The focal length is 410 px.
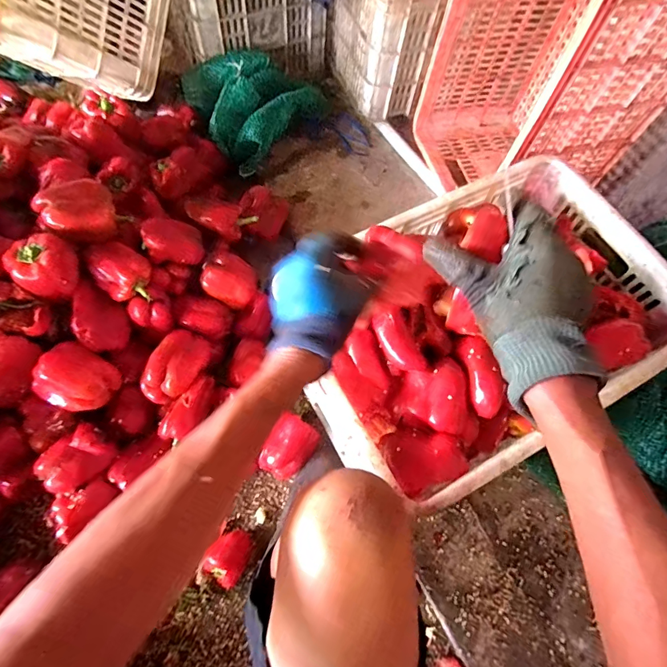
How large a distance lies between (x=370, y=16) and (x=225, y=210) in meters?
0.506

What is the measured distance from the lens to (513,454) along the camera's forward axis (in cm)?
47.6

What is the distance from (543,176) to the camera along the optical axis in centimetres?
68.0

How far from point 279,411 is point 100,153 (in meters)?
0.741

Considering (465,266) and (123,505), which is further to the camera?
(465,266)

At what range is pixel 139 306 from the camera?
2.365ft

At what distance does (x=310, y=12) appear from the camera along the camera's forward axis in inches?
39.38

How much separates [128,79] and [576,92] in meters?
0.862

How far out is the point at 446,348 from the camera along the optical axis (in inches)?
21.63

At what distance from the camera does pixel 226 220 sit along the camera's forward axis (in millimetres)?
846

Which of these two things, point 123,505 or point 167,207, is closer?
point 123,505

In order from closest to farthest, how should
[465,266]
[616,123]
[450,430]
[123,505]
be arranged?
1. [123,505]
2. [465,266]
3. [450,430]
4. [616,123]

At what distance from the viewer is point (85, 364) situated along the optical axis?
2.191 feet

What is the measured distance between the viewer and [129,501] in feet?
0.908

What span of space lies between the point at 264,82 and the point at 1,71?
2.297 ft

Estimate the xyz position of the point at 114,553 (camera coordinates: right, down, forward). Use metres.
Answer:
(-0.135, 0.135, 0.253)

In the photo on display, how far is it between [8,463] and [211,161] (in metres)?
0.710

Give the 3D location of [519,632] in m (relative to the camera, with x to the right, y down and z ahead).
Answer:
(0.298, 0.481, 0.662)

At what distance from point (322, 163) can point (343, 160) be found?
5.4 centimetres

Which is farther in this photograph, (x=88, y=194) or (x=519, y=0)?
(x=519, y=0)

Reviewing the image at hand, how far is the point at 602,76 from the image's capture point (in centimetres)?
63.3

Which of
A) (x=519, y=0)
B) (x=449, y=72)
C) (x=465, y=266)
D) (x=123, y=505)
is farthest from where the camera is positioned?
(x=449, y=72)

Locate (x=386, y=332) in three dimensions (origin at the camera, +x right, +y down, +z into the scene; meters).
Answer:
(0.067, -0.002, 0.522)
